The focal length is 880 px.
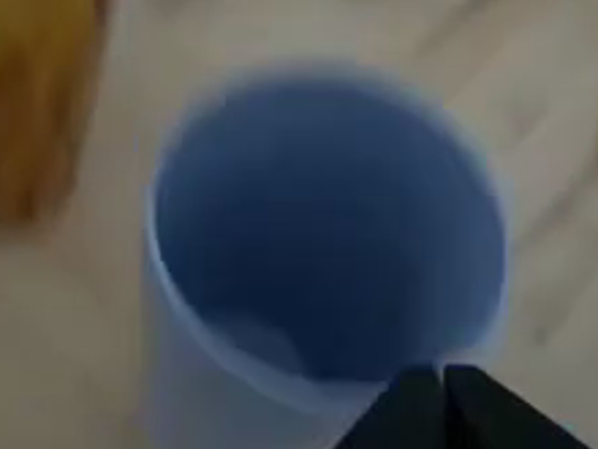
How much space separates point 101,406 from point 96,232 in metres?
0.06

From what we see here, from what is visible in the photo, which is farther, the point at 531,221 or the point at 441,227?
the point at 531,221

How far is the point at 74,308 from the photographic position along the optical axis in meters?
0.29

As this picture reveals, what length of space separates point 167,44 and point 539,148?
245mm

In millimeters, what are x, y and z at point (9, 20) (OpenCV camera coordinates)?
(-64, -45, 202)

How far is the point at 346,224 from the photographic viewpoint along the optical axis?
0.778ft

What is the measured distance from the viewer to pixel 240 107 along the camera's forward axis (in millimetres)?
193

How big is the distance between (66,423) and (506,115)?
0.39 metres

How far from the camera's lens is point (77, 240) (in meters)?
0.30

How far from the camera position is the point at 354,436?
81 mm

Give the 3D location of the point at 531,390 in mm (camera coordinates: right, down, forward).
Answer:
(132, 94, 489)

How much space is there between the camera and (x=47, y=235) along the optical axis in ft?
0.99

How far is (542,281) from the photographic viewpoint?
0.52m

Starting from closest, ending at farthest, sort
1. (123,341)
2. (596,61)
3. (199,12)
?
(123,341)
(199,12)
(596,61)

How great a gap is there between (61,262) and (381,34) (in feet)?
1.11

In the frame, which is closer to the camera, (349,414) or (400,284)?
(349,414)

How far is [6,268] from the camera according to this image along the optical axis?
29.3 cm
